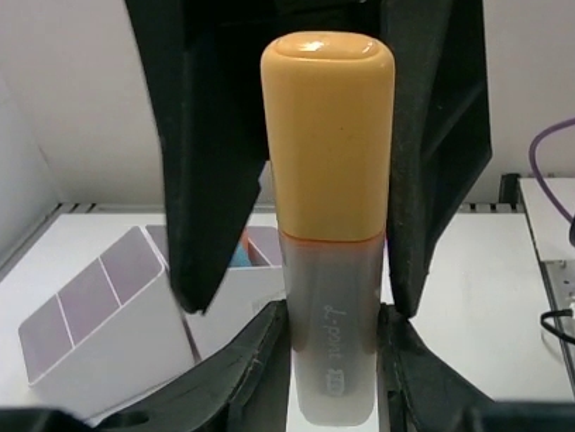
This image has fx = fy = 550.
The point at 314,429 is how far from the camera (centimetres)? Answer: 49.9 cm
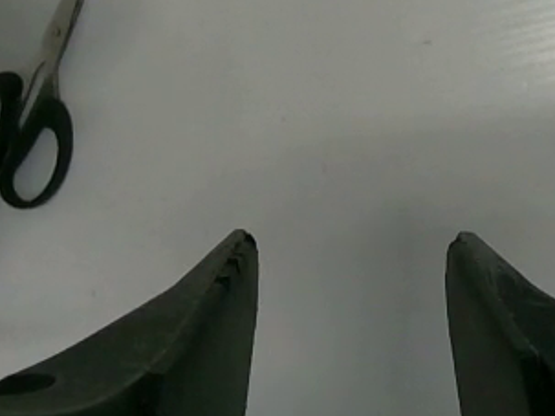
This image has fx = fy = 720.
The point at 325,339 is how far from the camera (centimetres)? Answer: 28.2 cm
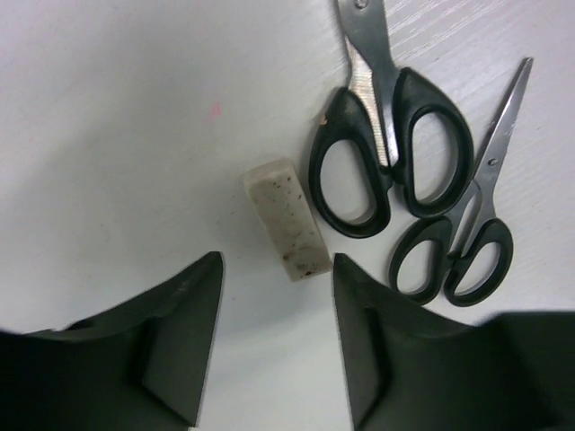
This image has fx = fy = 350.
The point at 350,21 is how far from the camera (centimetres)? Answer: 11.2 cm
